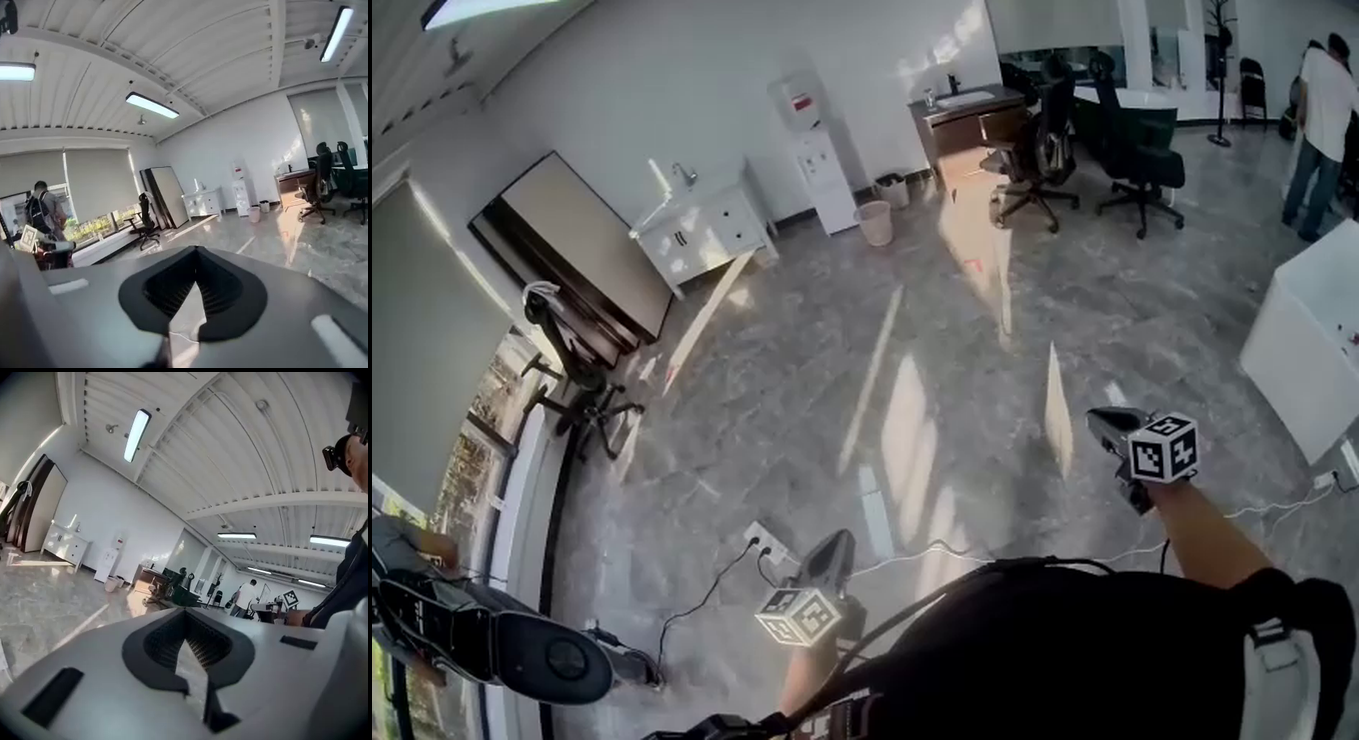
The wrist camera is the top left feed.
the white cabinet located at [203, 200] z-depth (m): 3.277
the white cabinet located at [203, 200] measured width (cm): 68.1
